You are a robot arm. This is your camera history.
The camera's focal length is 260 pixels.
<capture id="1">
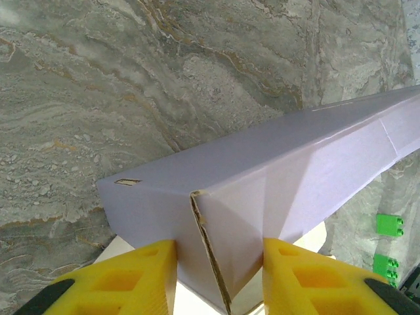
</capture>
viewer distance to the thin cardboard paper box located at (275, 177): 9.1 cm
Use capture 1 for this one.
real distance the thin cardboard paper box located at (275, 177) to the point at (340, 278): 3.7 cm
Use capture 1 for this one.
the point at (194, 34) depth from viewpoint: 24.0 cm
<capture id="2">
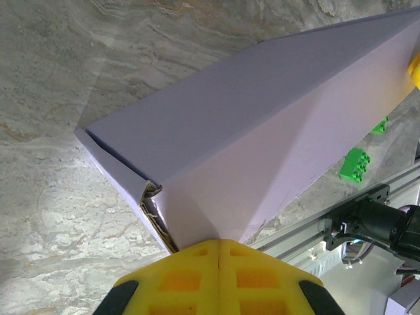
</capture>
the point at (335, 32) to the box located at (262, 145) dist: 13.7 cm
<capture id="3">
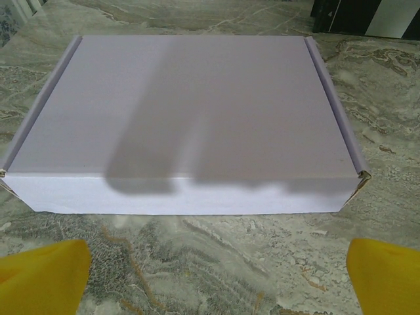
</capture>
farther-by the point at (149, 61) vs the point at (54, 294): 12.0 cm
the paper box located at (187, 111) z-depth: 16.4 cm
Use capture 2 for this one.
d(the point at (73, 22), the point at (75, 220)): 14.3 cm
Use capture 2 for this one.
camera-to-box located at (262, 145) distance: 9.4 cm
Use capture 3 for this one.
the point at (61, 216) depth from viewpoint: 16.5 cm
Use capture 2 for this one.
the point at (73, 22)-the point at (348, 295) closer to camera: the point at (73, 22)
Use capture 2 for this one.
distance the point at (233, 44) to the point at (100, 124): 14.9 cm
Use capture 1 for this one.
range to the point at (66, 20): 18.2 cm
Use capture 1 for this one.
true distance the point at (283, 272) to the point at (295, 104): 28.1 cm
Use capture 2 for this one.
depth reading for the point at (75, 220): 19.9 cm
